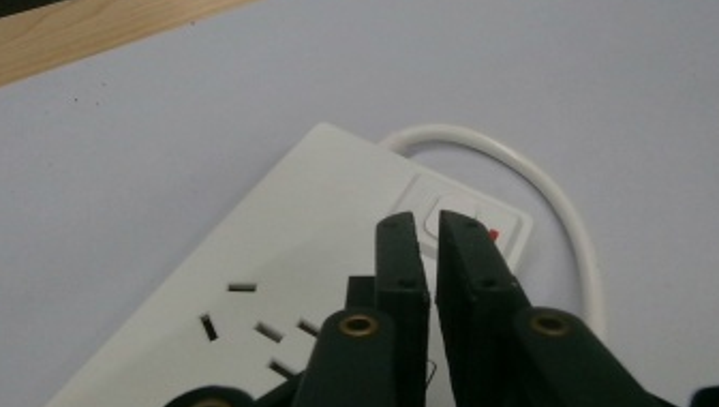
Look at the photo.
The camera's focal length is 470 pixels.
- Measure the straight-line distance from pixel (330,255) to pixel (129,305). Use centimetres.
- Approximately 7.0 cm
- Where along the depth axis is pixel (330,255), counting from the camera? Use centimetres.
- Approximately 13.6 cm
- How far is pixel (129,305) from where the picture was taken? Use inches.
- Approximately 6.0 in
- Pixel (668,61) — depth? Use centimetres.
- Approximately 24.9 cm
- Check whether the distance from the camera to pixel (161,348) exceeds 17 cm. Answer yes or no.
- No
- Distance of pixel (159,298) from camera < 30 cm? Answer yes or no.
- Yes
